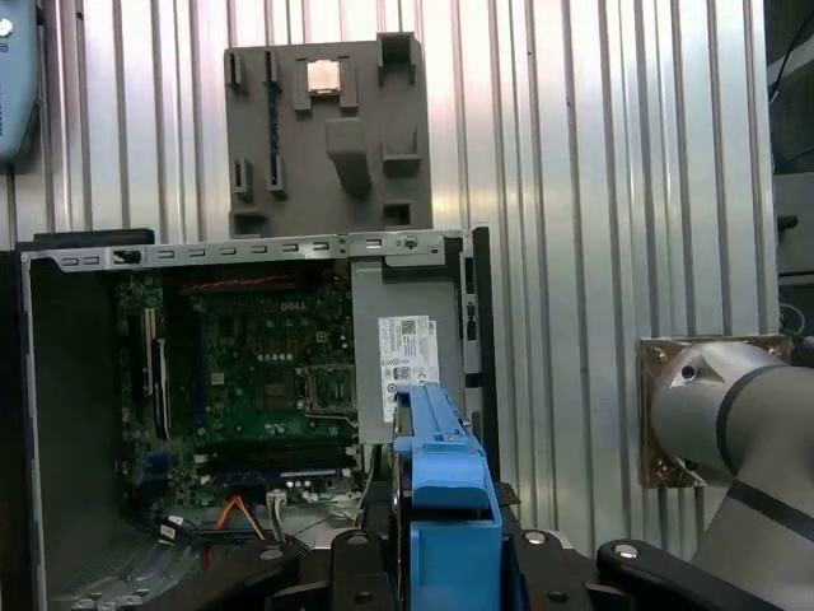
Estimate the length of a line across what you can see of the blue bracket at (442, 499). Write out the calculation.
Real size ≈ 2.0 cm
Endpoints: (412, 503), (493, 494)
Size in the image = sqrt((493 - 412)^2 + (503 - 494)^2) = 81 px
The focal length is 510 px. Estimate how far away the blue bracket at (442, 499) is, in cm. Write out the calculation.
Depth = focal length * real size / size in the image = 510 * 2.0 / 81 = 12.6 cm
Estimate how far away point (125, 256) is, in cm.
35.7
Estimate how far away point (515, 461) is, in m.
0.543
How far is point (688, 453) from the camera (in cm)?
49.0
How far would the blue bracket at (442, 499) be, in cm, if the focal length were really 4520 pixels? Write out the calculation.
Depth = focal length * real size / size in the image = 4520 * 2.0 / 81 = 111.6 cm
